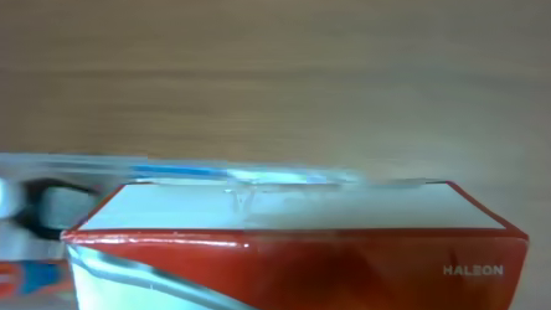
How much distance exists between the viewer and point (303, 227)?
61mm

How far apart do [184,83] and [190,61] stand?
0.98 inches

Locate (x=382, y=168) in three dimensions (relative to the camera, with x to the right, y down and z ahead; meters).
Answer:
(0.091, 0.011, 0.338)

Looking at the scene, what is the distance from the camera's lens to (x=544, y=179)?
0.999 ft

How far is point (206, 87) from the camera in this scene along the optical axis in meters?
0.40

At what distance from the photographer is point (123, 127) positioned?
0.41 meters

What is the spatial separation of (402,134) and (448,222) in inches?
11.43

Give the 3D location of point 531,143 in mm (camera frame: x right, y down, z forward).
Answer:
(203, -9, 314)

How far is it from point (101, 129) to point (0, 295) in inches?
7.01

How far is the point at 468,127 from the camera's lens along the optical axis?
32.9cm

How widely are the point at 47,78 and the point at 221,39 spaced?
0.684ft

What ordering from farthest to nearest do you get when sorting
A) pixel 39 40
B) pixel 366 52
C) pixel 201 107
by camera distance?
pixel 39 40, pixel 201 107, pixel 366 52

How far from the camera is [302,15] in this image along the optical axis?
0.40 meters

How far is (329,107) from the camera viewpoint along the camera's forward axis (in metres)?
0.36

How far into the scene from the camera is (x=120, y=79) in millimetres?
431

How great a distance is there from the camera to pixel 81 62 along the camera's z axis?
0.45 m

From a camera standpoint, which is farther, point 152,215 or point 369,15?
point 369,15

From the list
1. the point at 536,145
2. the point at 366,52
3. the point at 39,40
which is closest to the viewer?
the point at 536,145

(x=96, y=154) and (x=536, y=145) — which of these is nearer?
(x=536, y=145)

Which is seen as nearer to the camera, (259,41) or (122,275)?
(122,275)

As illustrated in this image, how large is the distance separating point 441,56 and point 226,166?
0.704ft

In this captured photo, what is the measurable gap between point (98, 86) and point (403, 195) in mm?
426

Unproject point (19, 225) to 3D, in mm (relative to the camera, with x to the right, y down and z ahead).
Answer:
(-207, 57, 326)
